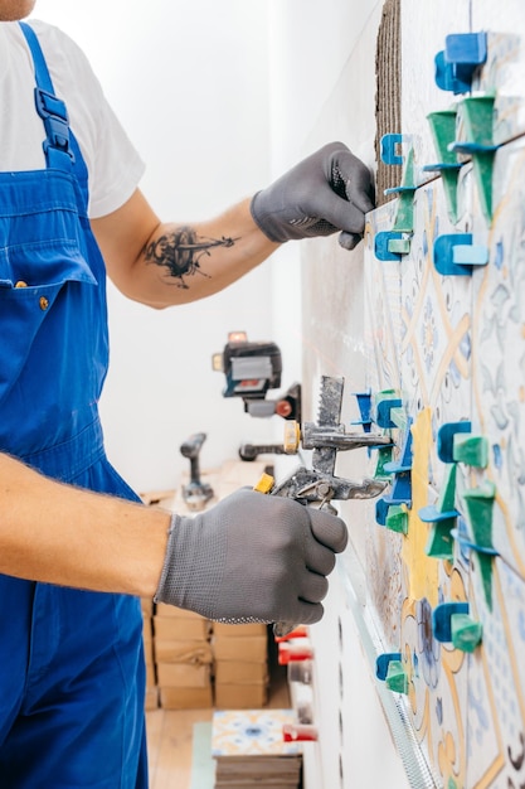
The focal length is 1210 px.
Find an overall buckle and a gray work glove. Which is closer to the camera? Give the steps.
Overall buckle: at (54, 126), depth ≈ 111.9 cm
Gray work glove: at (251, 558), depth ≈ 90.1 cm
Depths: 90.1 < 111.9
Answer: gray work glove
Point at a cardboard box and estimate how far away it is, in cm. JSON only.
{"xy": [183, 652], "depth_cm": 220.4}
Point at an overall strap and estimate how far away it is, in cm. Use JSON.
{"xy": [54, 117], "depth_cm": 112.4}
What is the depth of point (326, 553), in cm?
92.5
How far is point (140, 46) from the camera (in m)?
2.367
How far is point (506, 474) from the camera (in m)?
0.701
